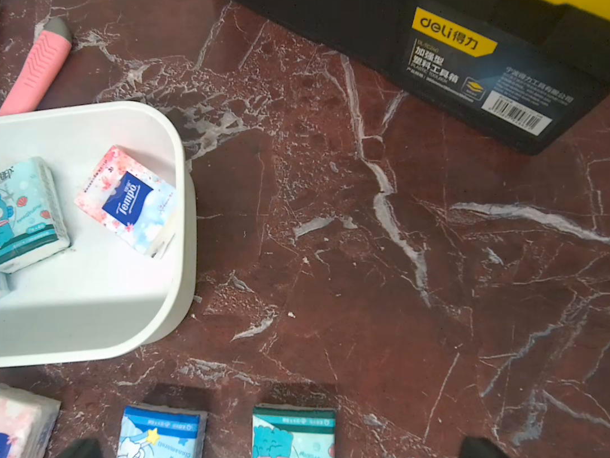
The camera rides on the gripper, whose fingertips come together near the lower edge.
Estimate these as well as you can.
1. Aligning with the toolbox near (512,14). Lateral correction? Vertical correction? Round it.
right 5 inches, then up 4 inches
2. Is the pink packet near (2,439) on the gripper's right or left side?
left
3. Horizontally speaking, is the white storage box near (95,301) right of the tool tip? (Y/N)
N
4. 3.5 inches forward along the gripper axis — would that still leave it short of the white storage box? (Y/N)
Y
5. How far is the pink packet near (2,439) from where the picture was taken? Round it.
~10 inches
6. Along the direction of approach, how far does the toolbox near (512,14) lie ahead of the tips? Round it.
~7 inches
